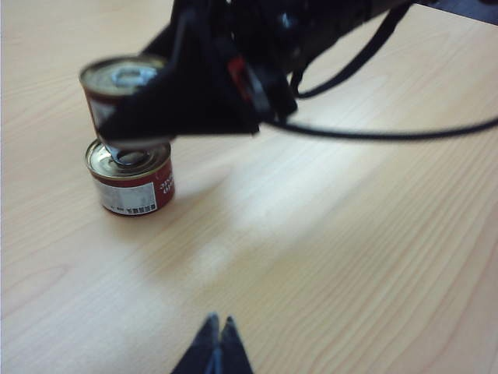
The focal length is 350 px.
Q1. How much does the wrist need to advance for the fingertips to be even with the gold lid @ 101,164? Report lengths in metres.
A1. About 0.142 m.

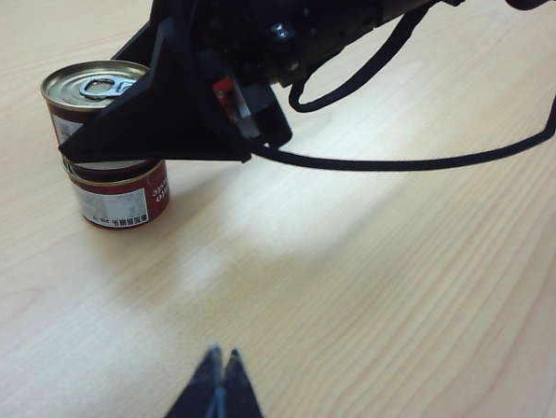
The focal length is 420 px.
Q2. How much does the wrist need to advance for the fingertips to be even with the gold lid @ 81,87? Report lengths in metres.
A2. About 0.148 m.

